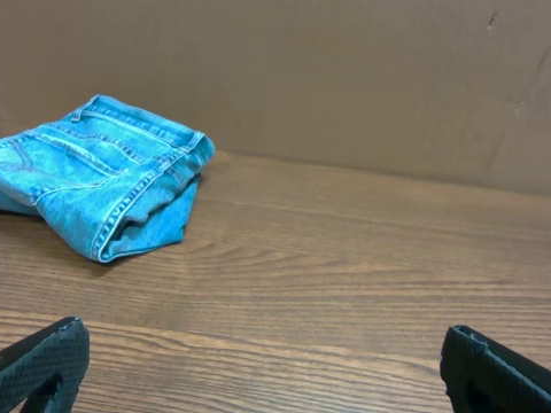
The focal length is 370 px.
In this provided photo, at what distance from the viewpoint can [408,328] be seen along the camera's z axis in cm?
33.4

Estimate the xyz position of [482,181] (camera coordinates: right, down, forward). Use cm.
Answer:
(35.7, -4.3, 64.7)

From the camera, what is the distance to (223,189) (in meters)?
0.504

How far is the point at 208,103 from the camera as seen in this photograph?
57.1 centimetres

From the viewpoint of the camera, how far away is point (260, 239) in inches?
16.51

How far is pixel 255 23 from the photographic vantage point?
1.663 feet

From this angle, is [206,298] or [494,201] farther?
[494,201]

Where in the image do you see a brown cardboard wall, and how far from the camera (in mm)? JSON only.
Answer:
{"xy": [359, 79], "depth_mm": 550}

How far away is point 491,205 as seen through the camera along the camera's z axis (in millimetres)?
585

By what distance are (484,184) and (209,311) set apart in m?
0.551

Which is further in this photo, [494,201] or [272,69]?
[494,201]

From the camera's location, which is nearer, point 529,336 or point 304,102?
point 529,336

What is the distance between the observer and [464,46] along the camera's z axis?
0.525 metres

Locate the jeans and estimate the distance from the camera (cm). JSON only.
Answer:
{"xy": [71, 172], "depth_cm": 38.8}

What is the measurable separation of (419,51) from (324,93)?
0.470ft

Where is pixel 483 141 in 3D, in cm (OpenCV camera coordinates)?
(33.7, -10.5, 60.7)

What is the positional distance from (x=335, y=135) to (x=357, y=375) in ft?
1.311

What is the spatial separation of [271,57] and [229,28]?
70mm

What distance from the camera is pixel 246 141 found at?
1.985ft
